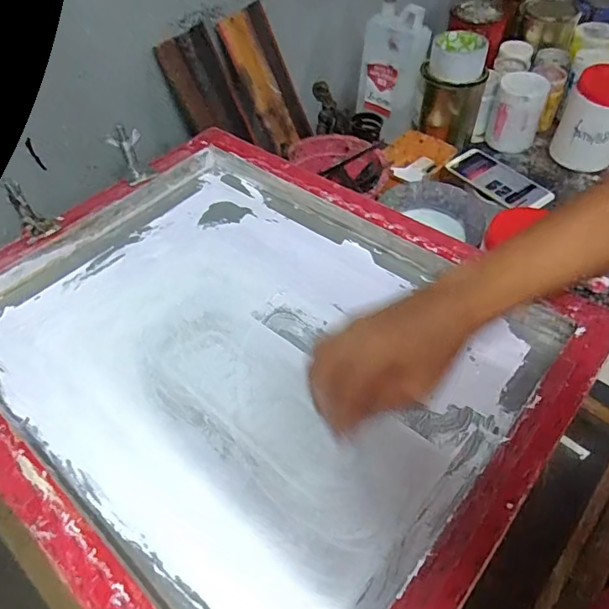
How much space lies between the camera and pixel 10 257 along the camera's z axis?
48.7 centimetres

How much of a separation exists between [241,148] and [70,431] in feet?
1.19

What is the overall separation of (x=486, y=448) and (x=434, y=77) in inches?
25.41

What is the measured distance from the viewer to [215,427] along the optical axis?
393mm

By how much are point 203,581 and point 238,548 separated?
2.9 centimetres

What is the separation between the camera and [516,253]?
345mm

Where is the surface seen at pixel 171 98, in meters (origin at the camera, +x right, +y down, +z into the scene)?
(-0.187, -0.290, 0.699)

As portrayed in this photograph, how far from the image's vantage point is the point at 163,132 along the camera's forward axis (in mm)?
731

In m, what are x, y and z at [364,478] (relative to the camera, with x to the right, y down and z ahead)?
(0.043, 0.125, 0.358)

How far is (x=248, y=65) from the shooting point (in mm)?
713

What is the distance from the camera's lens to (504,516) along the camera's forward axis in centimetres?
30.9

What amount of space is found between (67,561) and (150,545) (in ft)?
0.17

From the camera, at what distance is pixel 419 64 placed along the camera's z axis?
0.80 m

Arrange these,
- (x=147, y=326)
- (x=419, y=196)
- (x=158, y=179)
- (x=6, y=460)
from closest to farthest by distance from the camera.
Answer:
1. (x=6, y=460)
2. (x=147, y=326)
3. (x=158, y=179)
4. (x=419, y=196)

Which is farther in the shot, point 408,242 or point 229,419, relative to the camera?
point 408,242

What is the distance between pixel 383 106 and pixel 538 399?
672 mm

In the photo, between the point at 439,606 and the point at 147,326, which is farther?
the point at 147,326

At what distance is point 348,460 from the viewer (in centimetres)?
36.7

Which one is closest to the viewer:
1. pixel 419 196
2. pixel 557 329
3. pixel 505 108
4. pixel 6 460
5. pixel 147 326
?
pixel 6 460

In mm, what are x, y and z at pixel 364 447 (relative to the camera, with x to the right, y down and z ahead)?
(45, 107, 371)

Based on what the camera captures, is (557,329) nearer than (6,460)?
No

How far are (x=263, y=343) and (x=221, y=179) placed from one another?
26.0cm

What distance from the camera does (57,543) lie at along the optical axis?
31.1 cm
